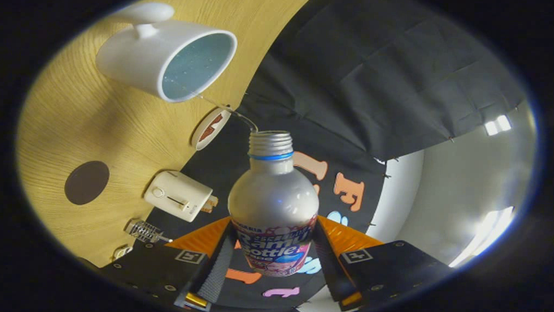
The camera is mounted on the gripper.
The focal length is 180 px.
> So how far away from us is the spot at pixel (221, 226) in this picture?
Around 12.2 cm.
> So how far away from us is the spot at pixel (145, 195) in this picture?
Around 36.8 cm.
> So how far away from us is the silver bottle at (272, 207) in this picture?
Around 10.2 cm.
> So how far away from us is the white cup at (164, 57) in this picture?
Around 5.7 cm.
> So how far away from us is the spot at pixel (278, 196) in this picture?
Around 10.4 cm.
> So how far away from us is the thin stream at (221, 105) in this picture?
Around 52.8 cm.
